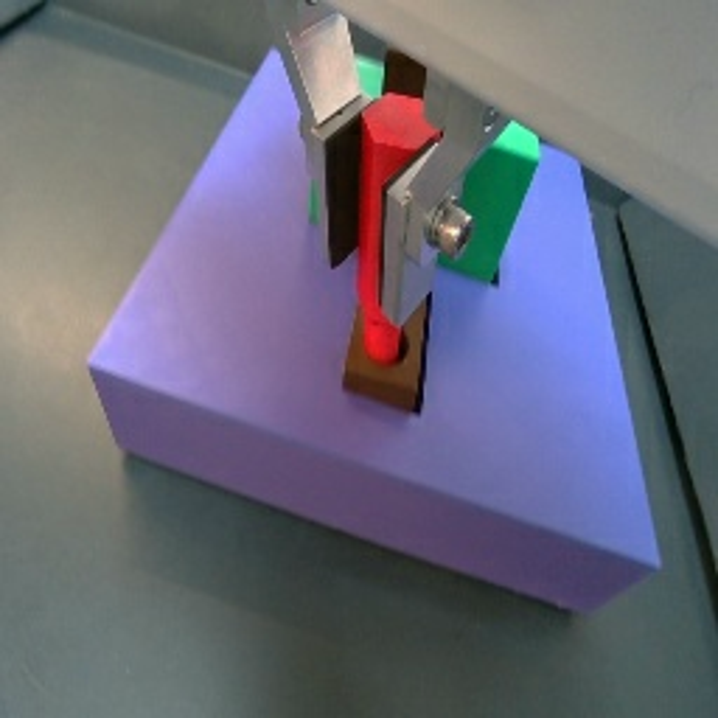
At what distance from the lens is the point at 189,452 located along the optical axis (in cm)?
19.2

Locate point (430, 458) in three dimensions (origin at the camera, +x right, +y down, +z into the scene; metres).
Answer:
(0.031, 0.030, 0.173)

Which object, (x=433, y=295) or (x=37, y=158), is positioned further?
(x=37, y=158)

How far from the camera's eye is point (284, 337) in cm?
18.9

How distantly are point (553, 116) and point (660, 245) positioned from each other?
1.133 ft

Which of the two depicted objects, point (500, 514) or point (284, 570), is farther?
point (284, 570)

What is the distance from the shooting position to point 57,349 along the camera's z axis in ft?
0.751

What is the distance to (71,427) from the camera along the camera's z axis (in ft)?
0.689

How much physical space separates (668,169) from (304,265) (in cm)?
16.9

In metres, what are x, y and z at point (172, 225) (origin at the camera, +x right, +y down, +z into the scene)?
(-0.086, -0.048, 0.211)

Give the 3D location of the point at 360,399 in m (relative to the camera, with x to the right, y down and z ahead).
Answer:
(0.004, 0.013, 0.181)

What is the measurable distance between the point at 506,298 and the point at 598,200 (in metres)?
0.236

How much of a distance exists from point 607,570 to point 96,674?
202 millimetres

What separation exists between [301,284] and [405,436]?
0.241ft

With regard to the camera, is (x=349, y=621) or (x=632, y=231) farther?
(x=632, y=231)

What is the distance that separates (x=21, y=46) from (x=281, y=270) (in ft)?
1.054

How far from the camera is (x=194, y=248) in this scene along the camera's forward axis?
206mm

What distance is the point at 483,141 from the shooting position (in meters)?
0.097

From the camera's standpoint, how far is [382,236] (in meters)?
0.137

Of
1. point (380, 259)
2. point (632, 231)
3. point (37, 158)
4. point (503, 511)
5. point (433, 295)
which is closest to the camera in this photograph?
point (380, 259)

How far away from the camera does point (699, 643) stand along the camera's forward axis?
0.697 feet

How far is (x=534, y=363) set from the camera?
0.680 ft

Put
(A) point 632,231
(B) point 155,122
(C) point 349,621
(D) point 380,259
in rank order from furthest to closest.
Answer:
(A) point 632,231, (B) point 155,122, (C) point 349,621, (D) point 380,259
